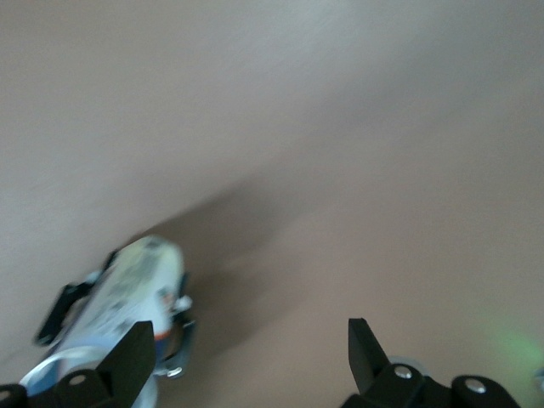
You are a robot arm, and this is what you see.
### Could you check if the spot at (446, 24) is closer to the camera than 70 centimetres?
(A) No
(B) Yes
(B)

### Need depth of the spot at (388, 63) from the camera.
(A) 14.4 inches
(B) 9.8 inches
(A)

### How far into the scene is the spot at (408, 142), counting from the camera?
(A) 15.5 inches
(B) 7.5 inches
(A)

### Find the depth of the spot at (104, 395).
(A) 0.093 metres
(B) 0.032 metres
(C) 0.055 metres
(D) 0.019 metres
(A)

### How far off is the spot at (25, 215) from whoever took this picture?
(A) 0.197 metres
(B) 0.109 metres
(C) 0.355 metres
(C)

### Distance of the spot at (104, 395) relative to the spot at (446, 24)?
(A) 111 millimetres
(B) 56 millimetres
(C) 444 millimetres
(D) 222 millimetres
(C)

